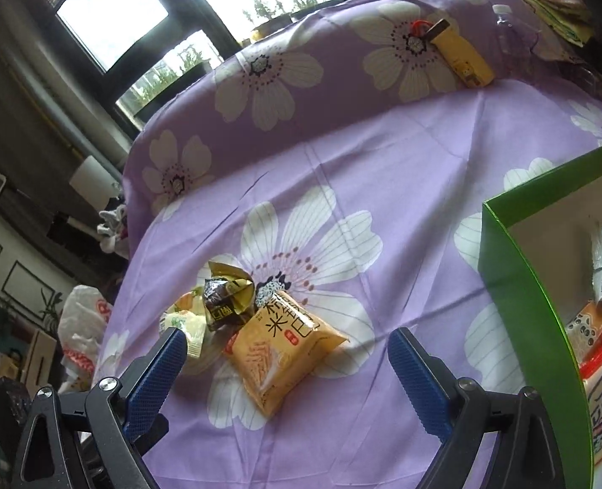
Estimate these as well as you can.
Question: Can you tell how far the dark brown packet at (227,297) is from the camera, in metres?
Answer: Roughly 0.220 metres

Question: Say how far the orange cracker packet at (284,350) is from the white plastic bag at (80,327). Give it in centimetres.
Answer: Roughly 69.7 centimetres

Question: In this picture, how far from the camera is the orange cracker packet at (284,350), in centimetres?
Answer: Roughly 17.5 centimetres

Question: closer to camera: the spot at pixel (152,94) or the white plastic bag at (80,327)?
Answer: The white plastic bag at (80,327)

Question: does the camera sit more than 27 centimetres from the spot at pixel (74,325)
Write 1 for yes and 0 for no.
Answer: 1

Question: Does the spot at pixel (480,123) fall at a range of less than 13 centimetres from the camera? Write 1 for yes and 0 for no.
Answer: 0

